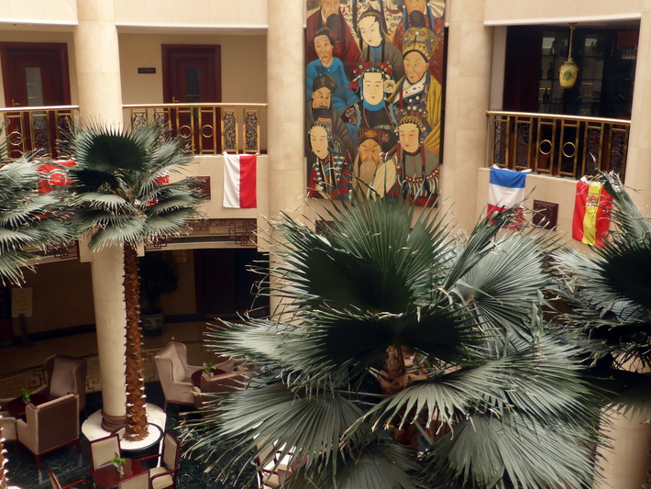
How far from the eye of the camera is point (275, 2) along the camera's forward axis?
11.9 m

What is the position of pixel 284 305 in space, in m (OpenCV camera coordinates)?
(-0.29, 0.43, 5.12)

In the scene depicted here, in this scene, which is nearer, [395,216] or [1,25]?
[395,216]

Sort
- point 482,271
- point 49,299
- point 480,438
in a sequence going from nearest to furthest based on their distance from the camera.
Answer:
1. point 480,438
2. point 482,271
3. point 49,299

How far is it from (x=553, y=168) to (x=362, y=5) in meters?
4.05

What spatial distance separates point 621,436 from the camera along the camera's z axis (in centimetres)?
938

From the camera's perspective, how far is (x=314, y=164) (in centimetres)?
1256

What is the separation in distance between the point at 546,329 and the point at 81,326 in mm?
14098

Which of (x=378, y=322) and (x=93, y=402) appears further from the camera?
(x=93, y=402)

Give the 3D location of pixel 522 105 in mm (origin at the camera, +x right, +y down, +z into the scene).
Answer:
(3340, -2367, 12158)

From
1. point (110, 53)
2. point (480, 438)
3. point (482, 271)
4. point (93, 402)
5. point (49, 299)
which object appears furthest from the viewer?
point (49, 299)

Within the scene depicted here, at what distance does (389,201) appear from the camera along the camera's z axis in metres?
4.59

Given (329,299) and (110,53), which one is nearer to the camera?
(329,299)

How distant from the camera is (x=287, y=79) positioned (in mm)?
12174

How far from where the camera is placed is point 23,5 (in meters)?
10.7

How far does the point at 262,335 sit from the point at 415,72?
7.58m

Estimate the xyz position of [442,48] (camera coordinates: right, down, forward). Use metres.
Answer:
(1.86, -3.12, 11.36)

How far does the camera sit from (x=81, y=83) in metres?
11.4

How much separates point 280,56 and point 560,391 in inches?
355

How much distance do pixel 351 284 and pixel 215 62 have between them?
11.6 m

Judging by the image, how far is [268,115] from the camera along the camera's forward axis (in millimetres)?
12490

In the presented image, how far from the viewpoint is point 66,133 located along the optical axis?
1204 centimetres

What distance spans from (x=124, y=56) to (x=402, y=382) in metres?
11.5
